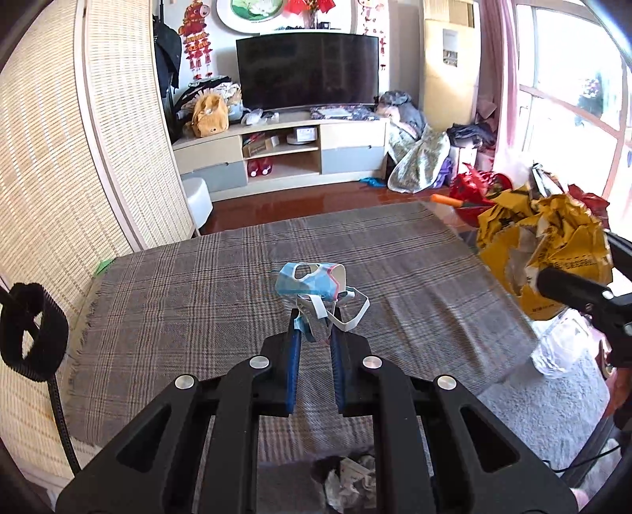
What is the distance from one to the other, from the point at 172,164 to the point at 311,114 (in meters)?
0.970

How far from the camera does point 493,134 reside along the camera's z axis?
132.7 cm

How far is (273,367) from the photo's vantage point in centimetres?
7.5

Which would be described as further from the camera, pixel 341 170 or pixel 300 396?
pixel 341 170

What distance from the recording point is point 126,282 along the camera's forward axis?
48.2 centimetres

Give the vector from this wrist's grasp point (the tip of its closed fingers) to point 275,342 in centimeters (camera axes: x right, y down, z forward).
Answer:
(-1.6, -0.1, -4.1)

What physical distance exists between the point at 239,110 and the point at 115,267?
136.5cm

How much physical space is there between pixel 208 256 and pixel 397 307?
1.414ft

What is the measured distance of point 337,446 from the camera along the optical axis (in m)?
0.246

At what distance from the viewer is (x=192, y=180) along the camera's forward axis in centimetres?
129.4

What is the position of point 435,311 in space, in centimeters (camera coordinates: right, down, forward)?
(21.6, 10.3, 39.9)

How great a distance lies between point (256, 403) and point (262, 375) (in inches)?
0.43

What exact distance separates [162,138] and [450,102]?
1895 mm

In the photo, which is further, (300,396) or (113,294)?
(113,294)

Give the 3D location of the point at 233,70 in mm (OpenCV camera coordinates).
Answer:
(-632, -1405, 1379)

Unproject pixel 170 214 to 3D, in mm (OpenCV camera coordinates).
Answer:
(-645, -180, 923)

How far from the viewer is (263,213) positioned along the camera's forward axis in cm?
144.5

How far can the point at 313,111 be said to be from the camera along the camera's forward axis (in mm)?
1496

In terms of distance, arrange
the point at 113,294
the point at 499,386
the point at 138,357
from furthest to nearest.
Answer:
the point at 113,294 > the point at 138,357 > the point at 499,386

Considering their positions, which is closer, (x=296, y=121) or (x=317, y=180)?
(x=296, y=121)

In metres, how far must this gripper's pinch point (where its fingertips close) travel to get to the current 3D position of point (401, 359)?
0.276

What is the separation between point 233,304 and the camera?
43.4 cm

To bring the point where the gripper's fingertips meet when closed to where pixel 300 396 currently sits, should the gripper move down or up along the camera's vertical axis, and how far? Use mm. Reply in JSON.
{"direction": "down", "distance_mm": 166}

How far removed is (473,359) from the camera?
317mm

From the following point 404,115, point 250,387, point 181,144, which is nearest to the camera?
point 250,387

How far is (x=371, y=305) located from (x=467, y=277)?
0.234 meters

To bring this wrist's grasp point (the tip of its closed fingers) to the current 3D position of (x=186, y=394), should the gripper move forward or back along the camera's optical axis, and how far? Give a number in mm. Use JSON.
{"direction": "back", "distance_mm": 75}
